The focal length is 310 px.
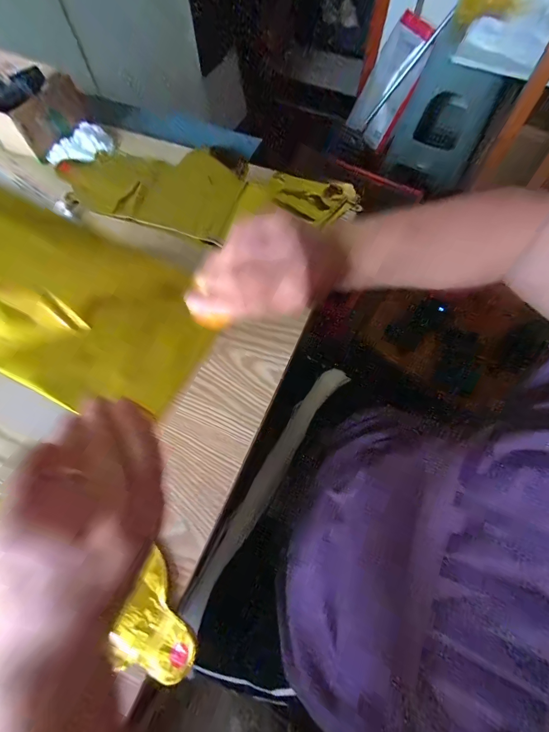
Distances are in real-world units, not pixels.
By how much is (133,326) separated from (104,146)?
439 mm

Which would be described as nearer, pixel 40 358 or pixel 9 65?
pixel 40 358

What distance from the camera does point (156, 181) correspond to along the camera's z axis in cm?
51.2

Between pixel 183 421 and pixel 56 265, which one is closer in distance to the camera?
pixel 56 265

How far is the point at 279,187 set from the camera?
47.8 cm

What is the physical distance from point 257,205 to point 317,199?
0.314ft

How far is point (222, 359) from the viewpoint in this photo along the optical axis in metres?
0.357

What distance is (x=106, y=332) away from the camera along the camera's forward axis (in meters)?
0.249

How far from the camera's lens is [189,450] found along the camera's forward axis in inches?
12.48

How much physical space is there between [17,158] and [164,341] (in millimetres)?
519

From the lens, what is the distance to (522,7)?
0.191 m

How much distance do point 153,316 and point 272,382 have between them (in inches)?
5.57

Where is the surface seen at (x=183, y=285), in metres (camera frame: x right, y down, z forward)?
(-0.080, -0.071, 0.275)

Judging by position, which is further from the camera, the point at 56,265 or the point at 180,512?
the point at 180,512

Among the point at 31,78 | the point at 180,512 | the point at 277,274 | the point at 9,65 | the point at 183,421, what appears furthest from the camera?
the point at 9,65

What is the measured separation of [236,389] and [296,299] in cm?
14.8

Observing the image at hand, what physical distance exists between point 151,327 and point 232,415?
0.122m

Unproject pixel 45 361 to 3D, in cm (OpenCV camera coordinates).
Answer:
(-16.7, -0.3, 22.8)

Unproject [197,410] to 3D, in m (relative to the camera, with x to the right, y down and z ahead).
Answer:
(-0.083, 0.047, 0.335)

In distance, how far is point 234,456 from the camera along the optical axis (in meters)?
0.315

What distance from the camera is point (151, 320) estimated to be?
0.875 ft

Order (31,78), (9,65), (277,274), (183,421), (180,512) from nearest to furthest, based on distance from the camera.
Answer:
(277,274) → (180,512) → (183,421) → (31,78) → (9,65)

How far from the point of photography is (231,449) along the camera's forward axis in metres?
0.317
